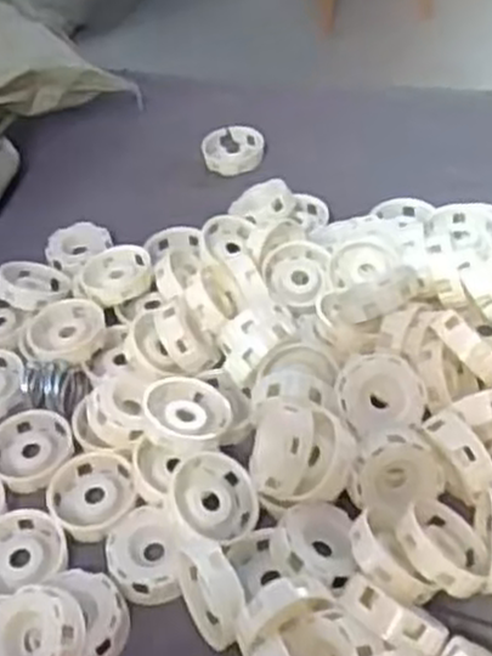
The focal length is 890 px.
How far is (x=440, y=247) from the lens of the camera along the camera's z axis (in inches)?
26.14

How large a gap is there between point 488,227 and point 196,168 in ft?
0.944

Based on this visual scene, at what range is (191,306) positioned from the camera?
677 mm

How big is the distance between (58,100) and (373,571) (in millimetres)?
564

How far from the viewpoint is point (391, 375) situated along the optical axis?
58.9 centimetres

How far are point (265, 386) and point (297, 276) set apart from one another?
13.1 centimetres

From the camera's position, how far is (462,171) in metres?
0.896

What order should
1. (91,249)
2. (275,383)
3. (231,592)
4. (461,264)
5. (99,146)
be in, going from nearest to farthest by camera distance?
1. (231,592)
2. (275,383)
3. (461,264)
4. (91,249)
5. (99,146)

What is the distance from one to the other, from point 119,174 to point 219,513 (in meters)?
0.390

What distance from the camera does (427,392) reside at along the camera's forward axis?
594 millimetres

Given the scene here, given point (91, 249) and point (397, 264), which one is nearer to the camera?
point (397, 264)

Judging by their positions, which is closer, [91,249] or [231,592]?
[231,592]

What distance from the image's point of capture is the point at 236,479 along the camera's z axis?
592mm

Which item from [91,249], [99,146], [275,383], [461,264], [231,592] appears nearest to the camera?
[231,592]

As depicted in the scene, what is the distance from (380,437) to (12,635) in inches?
9.77

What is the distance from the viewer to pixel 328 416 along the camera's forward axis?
1.908ft

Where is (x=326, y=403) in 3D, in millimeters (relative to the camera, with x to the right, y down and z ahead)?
(53, 50, 598)

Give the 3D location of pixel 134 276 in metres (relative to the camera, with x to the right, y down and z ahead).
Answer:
(-0.090, -0.042, 0.714)

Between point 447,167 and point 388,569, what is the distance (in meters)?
0.489

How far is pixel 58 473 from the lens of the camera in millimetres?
612

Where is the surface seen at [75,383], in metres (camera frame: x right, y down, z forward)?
(-0.124, 0.040, 0.651)

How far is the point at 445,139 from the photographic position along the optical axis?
89.1cm

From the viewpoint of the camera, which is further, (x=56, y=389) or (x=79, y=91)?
(x=79, y=91)
